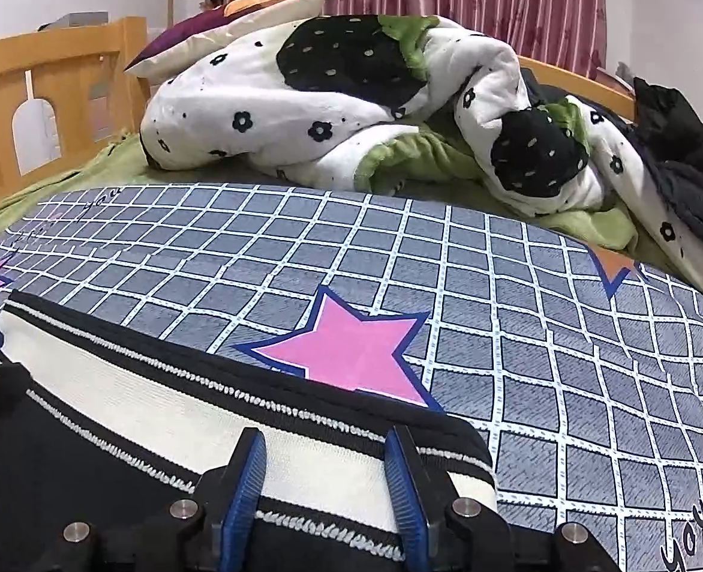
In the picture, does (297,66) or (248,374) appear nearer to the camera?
(248,374)

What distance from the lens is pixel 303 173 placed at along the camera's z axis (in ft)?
1.410

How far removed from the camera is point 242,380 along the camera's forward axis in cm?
13.1

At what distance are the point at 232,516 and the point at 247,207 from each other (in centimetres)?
35.4

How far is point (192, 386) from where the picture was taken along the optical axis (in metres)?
0.129

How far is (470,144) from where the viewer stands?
0.402 m

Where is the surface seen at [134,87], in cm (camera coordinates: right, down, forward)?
(-57.6, -58.3, 79.5)

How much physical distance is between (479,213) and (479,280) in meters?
0.125

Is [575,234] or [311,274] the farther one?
[575,234]

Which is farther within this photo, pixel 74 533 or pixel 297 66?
pixel 297 66

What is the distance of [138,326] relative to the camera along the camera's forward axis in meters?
0.232

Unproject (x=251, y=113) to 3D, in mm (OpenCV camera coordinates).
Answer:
(-111, -205, 390)

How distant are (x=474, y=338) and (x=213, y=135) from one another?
38.3 cm

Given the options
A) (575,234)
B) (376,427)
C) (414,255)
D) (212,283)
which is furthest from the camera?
(575,234)

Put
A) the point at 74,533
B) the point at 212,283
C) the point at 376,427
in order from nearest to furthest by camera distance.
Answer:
the point at 74,533 < the point at 376,427 < the point at 212,283

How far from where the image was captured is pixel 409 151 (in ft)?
1.332

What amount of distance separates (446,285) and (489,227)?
12.3cm

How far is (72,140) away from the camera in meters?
0.666

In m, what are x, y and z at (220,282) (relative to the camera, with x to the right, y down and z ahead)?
(-0.102, -0.004, 0.278)

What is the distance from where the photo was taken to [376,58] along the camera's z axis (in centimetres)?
37.3

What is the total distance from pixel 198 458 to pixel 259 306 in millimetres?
155

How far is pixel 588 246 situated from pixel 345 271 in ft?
0.858

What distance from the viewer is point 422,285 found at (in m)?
0.282
